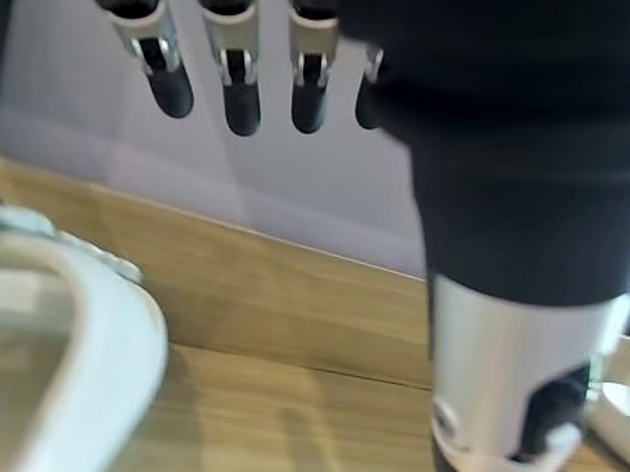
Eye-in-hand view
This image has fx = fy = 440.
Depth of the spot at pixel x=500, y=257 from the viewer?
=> 67 mm
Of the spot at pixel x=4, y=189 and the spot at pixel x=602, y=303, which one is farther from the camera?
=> the spot at pixel x=4, y=189
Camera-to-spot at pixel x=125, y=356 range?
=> 146 mm
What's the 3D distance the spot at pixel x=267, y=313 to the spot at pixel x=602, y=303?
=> 266 mm
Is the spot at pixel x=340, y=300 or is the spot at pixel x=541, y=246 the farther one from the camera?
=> the spot at pixel x=340, y=300
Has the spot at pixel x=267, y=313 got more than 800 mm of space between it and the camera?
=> no
